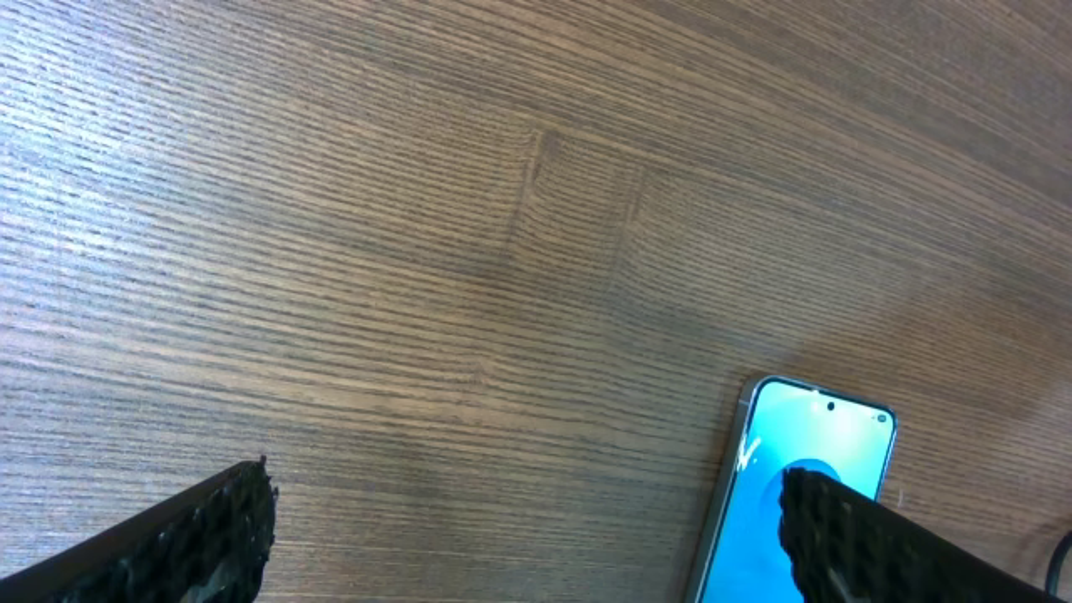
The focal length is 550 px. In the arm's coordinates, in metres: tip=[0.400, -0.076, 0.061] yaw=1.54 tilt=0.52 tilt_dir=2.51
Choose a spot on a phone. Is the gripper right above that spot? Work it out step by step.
Phone: at (809, 427)
Going straight down, the gripper lands at: (459, 404)
Gap right in the picture ≈ 0.128 m
Gap up in the picture ≈ -0.015 m
Picture right, in the arm's axes = (cos(yaw), sin(yaw)) = (cos(1.54), sin(1.54)) = (0.031, 1.000)
Picture up, in the arm's axes = (-sin(yaw), cos(yaw)) = (-1.000, 0.031)
Move = gap right × picture right + gap up × picture up = 0.128 × (0.031, 1.000) + (-0.015) × (-1.000, 0.031) = (0.019, 0.128) m
Goal = tip + move = (0.400, -0.076) + (0.019, 0.128) = (0.419, 0.052) m
Length of the move = √(0.019² + 0.128²) = 0.129 m
Lined up (within 0.02 m)? 0.129 ≥ 0.02, so no
